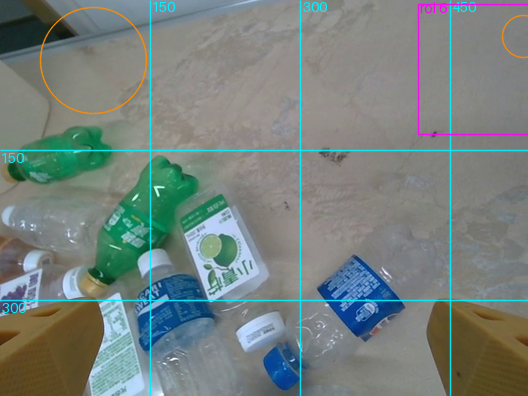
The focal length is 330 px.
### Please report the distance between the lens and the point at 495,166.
28.9 cm

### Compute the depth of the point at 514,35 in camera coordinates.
33.5 cm

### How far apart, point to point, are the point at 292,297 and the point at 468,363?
23.1 cm

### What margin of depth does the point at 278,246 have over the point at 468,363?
24.8 cm

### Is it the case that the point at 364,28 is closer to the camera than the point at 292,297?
no

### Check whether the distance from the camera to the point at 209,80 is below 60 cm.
yes

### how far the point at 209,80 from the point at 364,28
21.6 cm

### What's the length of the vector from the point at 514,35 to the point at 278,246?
32.7 cm

